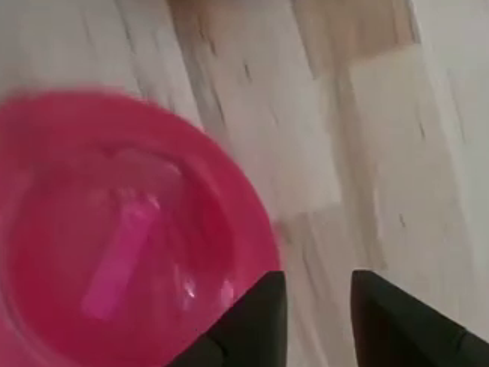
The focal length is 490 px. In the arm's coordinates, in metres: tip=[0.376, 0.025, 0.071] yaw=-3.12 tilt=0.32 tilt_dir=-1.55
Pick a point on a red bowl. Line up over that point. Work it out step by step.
Red bowl: pixel (77, 242)
Spot straight below the gripper: (302, 246)
Error right in the picture ≈ -0.084 m
Error up in the picture ≈ 0.002 m
Picture right, in the arm's axes = (cos(yaw), sin(yaw)) = (cos(-3.12), sin(-3.12)) = (-1.000, -0.022)
Picture up, in the arm's axes = (-sin(yaw), cos(yaw)) = (0.022, -1.000)
Move = error right × picture right + error up × picture up = -0.084 × (-1.000, -0.022) + 0.002 × (0.022, -1.000) = (0.084, 0.000) m
Goal = tip + move = (0.376, 0.025) + (0.084, 0.000) = (0.460, 0.025) m
Length of the move = √(0.084² + 0.000²) = 0.084 m
Lined up already (within 0.02 m)? 0.084 ≥ 0.02, so no
